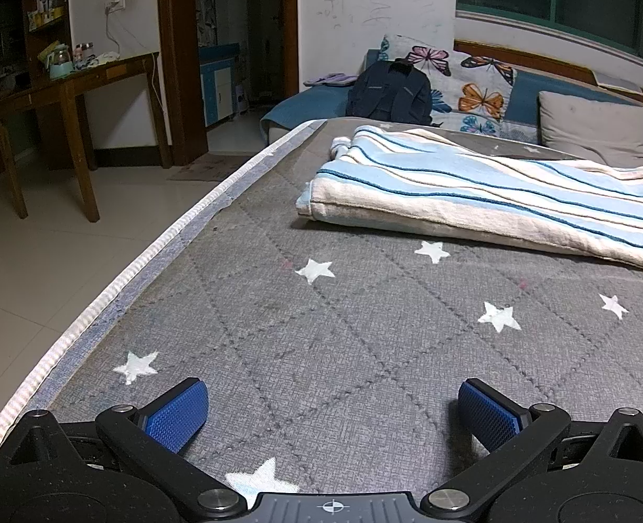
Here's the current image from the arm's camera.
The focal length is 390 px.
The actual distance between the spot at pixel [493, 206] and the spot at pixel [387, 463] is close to 19.0 cm.
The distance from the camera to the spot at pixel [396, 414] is 14.6 cm.
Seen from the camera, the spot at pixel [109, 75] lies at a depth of 165.4 cm.
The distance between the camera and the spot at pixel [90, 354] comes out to 17.4 cm.
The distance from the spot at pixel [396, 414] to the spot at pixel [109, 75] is 214.7 cm.
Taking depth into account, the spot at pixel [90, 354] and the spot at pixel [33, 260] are 189.3 cm apart.
